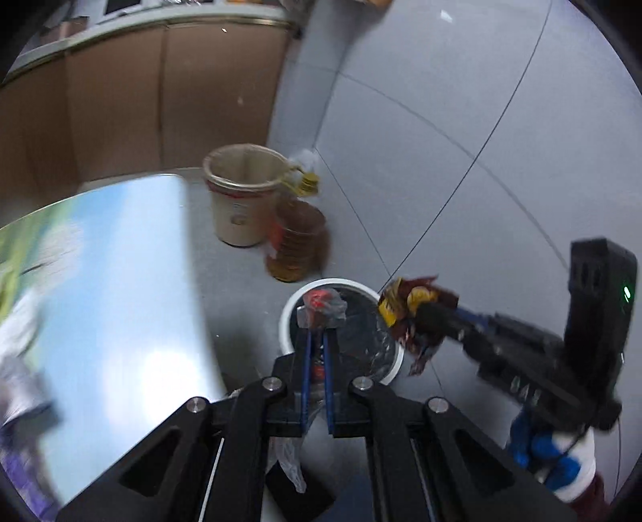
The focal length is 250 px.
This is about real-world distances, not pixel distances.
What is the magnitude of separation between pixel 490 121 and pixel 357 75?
0.45 m

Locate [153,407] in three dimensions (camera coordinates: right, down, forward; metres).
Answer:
(-0.123, 0.102, 0.133)

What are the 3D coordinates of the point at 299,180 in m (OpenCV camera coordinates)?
(-0.047, -0.228, 0.593)

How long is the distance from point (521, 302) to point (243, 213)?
2.277ft

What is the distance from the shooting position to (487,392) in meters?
0.28

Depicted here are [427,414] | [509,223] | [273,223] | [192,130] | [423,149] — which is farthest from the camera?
[192,130]

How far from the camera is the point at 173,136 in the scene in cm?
74.7

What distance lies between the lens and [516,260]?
0.25 meters

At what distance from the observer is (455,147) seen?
12.34 inches

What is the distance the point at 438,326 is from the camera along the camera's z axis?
0.14 m

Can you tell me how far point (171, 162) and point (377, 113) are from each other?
2.764 feet

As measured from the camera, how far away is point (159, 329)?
0.562 feet

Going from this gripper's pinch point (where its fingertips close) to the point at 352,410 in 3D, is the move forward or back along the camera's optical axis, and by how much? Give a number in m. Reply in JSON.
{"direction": "back", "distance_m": 0.059}

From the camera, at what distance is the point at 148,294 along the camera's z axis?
18.5 centimetres

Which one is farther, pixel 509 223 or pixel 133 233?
pixel 509 223

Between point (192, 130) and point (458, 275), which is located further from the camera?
point (192, 130)

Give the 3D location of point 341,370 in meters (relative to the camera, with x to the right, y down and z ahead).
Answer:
(0.009, 0.039, 0.090)

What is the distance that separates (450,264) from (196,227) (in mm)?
822

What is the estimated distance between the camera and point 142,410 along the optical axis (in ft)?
0.42

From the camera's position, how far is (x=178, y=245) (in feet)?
0.73

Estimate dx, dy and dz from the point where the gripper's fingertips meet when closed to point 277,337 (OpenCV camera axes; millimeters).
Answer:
(-113, 152, 541)

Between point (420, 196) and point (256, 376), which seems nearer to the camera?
point (420, 196)

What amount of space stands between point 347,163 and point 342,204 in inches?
4.63

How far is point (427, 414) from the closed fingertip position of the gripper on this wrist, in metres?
0.08

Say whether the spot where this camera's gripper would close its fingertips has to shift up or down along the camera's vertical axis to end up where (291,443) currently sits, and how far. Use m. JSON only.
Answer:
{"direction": "down", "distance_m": 0.066}

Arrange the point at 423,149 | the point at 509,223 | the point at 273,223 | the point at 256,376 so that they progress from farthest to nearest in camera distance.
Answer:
the point at 273,223, the point at 256,376, the point at 423,149, the point at 509,223

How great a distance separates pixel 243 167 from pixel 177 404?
801mm
